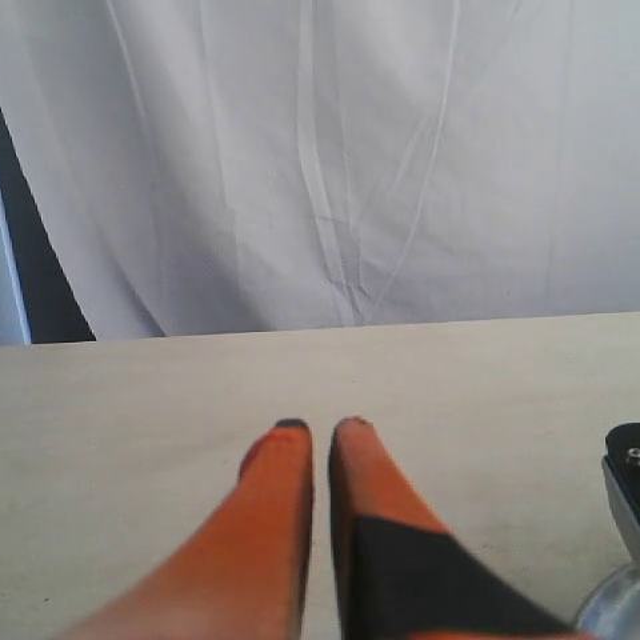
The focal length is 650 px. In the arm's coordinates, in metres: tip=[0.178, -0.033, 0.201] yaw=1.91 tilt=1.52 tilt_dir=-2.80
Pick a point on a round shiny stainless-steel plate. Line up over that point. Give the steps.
Round shiny stainless-steel plate: pixel (620, 612)
Going straight down, the gripper lands: below the picture
Error right in the picture: about 0.151 m
Error up in the picture: about 0.145 m
Picture right, in the arm's axes = (cos(yaw), sin(yaw)) = (cos(1.91), sin(1.91)) = (-0.333, 0.943)
Picture up, in the arm's axes = (-sin(yaw), cos(yaw)) = (-0.943, -0.333)
Move = error right * picture right + error up * picture up = 0.151 * (-0.333, 0.943) + 0.145 * (-0.943, -0.333) = (-0.187, 0.094) m
Goal = tip + move = (0.178, -0.033) + (-0.187, 0.094) = (-0.009, 0.061) m
Distance to move = sqrt((-0.187)^2 + 0.094^2) = 0.209 m
Lined up to begin with (within 0.02 m)? 0.209 >= 0.02, so no
